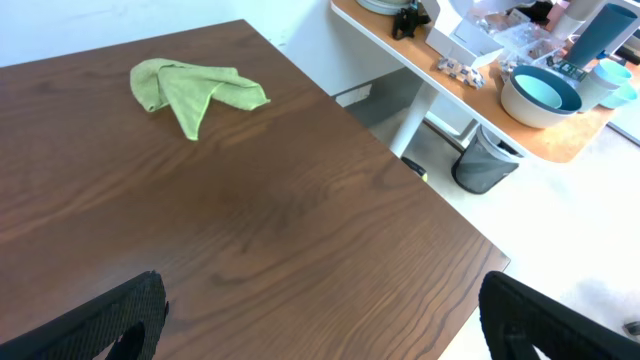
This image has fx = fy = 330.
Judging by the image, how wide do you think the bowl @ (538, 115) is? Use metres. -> 0.16 m, roughly.
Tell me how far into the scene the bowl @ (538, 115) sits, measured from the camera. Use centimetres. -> 74 cm or so.
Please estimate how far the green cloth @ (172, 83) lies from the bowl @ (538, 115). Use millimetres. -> It comes to 781 mm.
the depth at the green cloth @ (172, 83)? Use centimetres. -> Roughly 56 cm.
